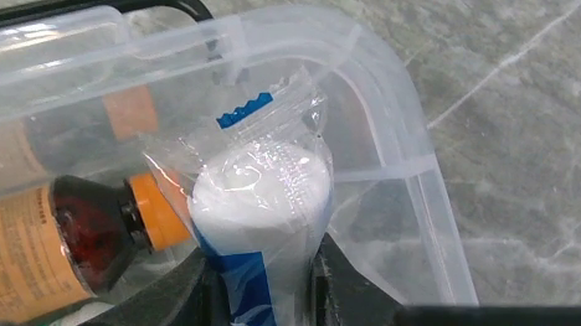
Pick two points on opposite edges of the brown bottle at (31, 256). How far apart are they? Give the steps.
Physical size: about 3.9 cm
Opposite edges: (12, 196), (49, 311)
Apparent size = sqrt((49 - 12)^2 + (311 - 196)^2) = 121 px
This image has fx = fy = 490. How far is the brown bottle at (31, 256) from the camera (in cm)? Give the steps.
Depth = focal length * physical size / apparent size = 490 * 3.9 / 121 = 15.8 cm
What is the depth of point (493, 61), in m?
0.248
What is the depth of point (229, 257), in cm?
11.5
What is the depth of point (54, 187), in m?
0.159
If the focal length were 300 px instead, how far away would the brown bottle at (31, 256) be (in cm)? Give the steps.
Depth = focal length * physical size / apparent size = 300 * 3.9 / 121 = 9.7 cm
